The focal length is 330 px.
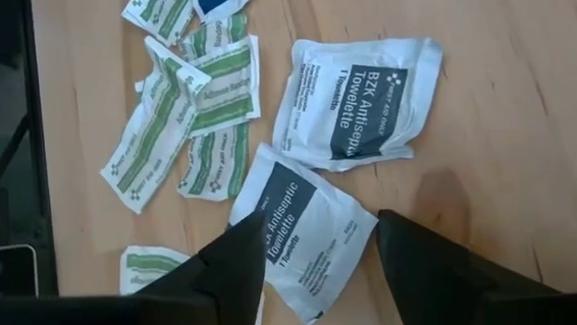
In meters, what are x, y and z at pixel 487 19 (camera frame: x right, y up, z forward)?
(0.053, 0.038, 0.087)

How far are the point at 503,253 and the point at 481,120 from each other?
36 mm

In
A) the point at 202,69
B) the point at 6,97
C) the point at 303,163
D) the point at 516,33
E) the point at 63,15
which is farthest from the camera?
the point at 6,97

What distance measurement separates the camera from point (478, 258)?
0.070 meters

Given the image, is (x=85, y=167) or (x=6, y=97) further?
(x=6, y=97)

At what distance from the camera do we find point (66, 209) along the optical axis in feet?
0.644

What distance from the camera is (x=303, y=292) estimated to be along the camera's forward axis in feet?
0.374

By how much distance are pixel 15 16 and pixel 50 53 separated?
0.215ft

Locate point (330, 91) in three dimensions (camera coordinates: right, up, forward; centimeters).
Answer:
(1.4, 2.3, 10.8)

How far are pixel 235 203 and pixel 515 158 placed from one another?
3.64 inches

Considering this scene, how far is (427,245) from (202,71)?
10.7 centimetres

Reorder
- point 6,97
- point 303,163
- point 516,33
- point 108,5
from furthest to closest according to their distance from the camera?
point 6,97
point 108,5
point 303,163
point 516,33

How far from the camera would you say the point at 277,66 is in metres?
0.121

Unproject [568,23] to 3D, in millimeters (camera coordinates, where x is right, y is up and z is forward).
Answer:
(68, 34, 78)

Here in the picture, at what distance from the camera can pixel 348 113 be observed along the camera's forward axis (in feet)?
0.344

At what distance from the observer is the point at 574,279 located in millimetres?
77

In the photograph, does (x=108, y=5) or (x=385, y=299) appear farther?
(x=108, y=5)

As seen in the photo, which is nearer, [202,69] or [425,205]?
[425,205]

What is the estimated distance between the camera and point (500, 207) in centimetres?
8.5

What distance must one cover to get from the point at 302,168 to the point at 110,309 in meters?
0.084

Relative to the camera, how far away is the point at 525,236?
0.082 meters

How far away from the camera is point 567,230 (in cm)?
7.8
